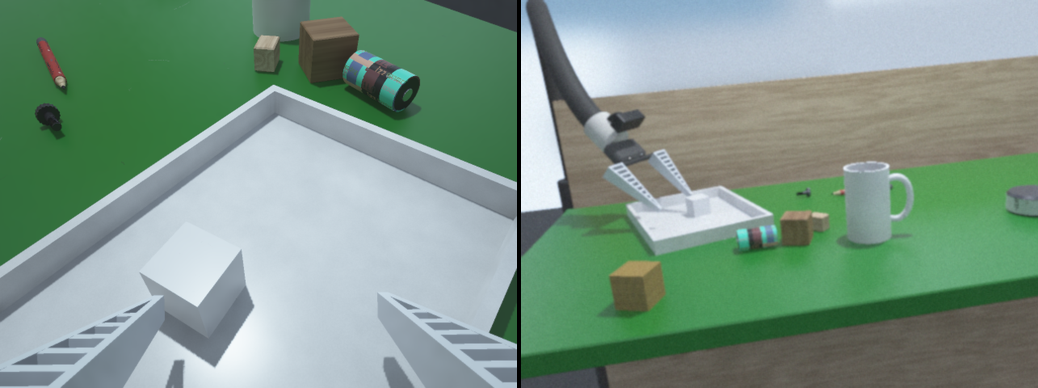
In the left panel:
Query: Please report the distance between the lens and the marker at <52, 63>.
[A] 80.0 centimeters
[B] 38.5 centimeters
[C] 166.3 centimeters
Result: B
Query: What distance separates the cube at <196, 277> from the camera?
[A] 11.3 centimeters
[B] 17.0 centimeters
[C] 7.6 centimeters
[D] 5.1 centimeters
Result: B
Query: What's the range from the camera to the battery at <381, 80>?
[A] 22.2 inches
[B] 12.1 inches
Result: B
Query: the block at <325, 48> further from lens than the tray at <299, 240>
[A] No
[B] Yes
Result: B
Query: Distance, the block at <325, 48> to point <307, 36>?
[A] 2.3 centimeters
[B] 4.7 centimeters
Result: A
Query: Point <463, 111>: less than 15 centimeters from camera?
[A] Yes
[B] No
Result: B
